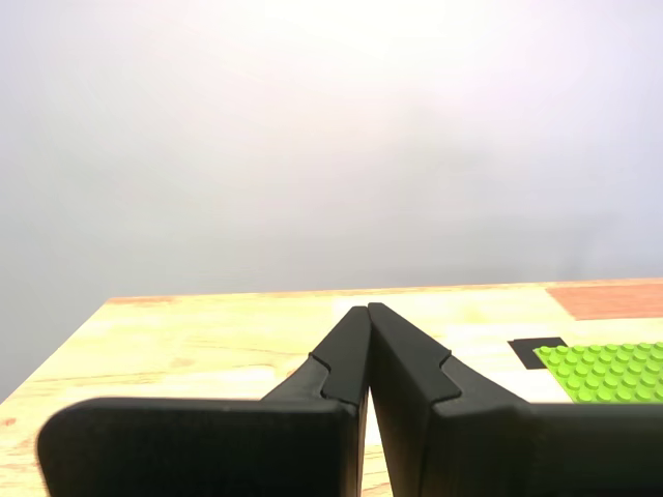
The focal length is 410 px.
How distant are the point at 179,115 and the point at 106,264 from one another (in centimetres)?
43.4

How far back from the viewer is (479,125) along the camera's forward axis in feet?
3.143

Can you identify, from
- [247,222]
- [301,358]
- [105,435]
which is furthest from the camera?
[247,222]

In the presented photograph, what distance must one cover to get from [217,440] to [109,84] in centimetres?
104.7

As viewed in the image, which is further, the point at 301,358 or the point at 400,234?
the point at 400,234

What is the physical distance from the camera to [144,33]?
859mm

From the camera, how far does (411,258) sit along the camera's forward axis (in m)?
1.077

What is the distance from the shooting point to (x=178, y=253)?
3.420ft

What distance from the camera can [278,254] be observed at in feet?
3.470

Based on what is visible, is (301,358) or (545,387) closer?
(545,387)

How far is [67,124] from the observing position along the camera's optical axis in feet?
2.993

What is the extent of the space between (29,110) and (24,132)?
5.2cm

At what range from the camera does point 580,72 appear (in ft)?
3.011

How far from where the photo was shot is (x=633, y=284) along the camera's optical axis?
51.8 centimetres

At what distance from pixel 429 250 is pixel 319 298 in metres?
0.624

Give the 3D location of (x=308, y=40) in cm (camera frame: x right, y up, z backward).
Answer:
(-4.4, 45.0, -88.2)

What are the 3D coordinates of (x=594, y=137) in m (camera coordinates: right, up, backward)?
(0.638, 0.266, -0.969)

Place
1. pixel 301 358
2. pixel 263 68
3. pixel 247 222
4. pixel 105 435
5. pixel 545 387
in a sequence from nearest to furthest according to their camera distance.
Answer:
pixel 105 435, pixel 545 387, pixel 301 358, pixel 263 68, pixel 247 222

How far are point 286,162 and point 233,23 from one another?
0.313 m

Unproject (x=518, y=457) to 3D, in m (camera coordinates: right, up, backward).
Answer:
(0.017, -0.019, -0.037)

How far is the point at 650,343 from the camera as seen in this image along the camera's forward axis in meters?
0.401

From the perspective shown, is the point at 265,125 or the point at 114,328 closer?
the point at 114,328

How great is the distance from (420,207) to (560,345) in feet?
2.143
